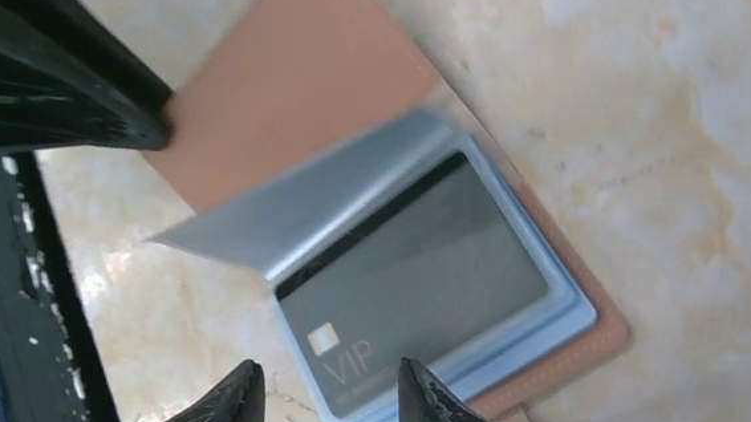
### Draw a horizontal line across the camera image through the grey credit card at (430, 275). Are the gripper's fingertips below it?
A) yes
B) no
A)

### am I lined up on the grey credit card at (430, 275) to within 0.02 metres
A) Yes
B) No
B)

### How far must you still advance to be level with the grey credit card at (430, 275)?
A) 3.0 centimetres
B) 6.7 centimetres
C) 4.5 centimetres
C)

